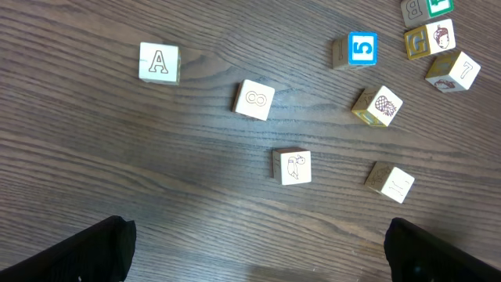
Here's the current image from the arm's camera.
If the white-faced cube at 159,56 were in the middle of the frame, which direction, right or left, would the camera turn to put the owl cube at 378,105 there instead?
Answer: Right
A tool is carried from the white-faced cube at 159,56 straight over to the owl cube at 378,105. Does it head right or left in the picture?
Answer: Right
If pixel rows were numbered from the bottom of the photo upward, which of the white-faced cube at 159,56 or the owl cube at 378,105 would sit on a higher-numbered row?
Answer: The white-faced cube
